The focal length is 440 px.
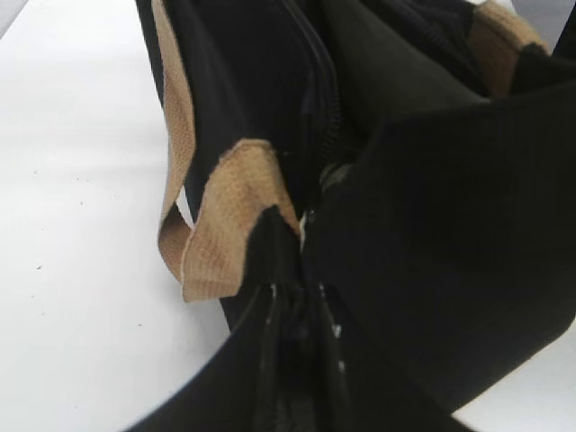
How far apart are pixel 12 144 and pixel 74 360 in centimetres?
15.1

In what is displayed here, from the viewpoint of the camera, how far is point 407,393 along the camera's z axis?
0.233 feet

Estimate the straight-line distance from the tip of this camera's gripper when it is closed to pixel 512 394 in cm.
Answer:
12.9

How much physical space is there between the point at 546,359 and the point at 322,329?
15.8cm

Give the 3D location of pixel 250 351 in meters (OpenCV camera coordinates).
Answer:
(-0.008, 0.028, 0.084)

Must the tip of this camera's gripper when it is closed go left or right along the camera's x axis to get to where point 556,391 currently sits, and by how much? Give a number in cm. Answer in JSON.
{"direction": "right", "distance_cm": 11.3}

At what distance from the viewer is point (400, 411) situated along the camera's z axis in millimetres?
66

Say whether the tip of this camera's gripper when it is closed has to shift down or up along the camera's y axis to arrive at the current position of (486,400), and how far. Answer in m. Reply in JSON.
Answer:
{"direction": "down", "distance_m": 0.052}

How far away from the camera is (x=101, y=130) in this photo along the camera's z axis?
11.16 inches

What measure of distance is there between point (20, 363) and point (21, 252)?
6.0 cm

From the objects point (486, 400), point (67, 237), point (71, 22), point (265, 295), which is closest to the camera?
point (265, 295)

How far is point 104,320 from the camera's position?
217 mm

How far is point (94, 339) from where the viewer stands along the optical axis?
21.2 centimetres

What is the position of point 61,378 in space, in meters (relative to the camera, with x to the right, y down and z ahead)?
(-0.104, 0.079, 0.202)

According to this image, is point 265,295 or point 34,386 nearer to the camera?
point 265,295

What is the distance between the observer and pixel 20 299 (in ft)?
0.730

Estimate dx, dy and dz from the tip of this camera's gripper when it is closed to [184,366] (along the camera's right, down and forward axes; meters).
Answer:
(-0.052, 0.043, 0.086)

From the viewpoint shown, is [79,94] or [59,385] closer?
[59,385]

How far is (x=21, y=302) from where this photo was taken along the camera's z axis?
22.2 centimetres

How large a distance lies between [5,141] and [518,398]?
1.035ft

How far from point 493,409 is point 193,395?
16.8 centimetres

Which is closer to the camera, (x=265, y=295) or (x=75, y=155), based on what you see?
(x=265, y=295)

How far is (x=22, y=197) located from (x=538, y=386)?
283mm

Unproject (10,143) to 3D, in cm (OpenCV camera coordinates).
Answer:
(-17.5, -3.8, 27.9)

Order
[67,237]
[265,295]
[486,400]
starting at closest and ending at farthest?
[265,295], [486,400], [67,237]

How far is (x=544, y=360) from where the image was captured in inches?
7.87

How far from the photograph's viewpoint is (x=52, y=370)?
204mm
